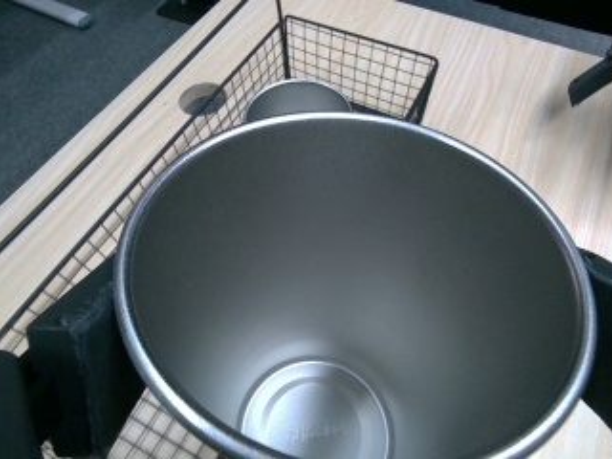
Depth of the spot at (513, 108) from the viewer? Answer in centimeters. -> The spot at (513, 108) sits about 41.1 cm away.
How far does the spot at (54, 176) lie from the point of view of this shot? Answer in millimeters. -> I'd estimate 388 mm.
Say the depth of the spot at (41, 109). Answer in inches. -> Around 55.6 in.
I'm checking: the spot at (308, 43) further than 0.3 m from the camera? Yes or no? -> yes
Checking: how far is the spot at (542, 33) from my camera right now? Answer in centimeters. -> That's 141.0 cm.
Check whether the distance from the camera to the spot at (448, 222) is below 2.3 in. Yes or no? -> no
